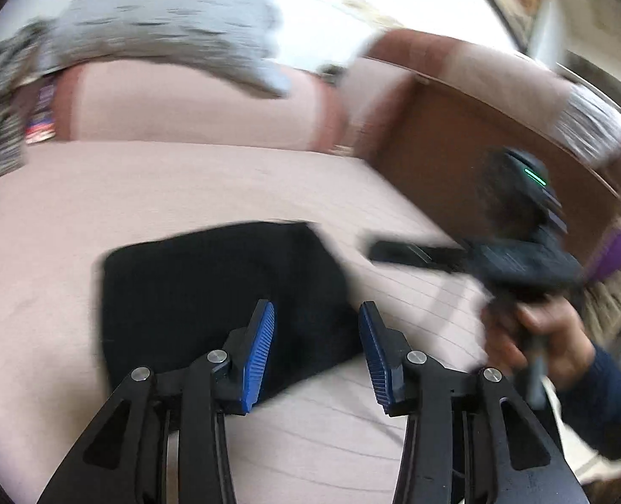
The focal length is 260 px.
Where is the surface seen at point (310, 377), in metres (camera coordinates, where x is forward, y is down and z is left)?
(0.204, 0.106, 0.000)

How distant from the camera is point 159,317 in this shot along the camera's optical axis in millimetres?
173

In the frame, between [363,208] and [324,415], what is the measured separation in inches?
15.60

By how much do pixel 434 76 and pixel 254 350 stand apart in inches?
31.78

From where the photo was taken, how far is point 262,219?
356 mm

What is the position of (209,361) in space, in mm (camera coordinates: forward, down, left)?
(72, 34, 32)

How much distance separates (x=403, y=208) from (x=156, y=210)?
1.712ft

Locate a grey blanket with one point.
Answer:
(169, 24)

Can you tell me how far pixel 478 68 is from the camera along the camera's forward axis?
1.453 ft

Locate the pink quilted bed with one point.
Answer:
(148,189)

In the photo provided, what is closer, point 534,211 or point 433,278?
point 534,211

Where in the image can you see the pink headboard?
[199, 104]

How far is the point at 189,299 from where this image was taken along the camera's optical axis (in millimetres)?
192

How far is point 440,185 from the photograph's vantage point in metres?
0.615

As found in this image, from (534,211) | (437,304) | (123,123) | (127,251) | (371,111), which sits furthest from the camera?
(371,111)

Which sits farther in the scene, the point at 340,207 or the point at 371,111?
the point at 371,111

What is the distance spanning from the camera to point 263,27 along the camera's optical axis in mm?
430

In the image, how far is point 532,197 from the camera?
0.127 metres

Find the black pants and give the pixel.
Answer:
[199, 291]

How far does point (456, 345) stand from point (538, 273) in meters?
0.219

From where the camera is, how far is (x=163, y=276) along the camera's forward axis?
196mm
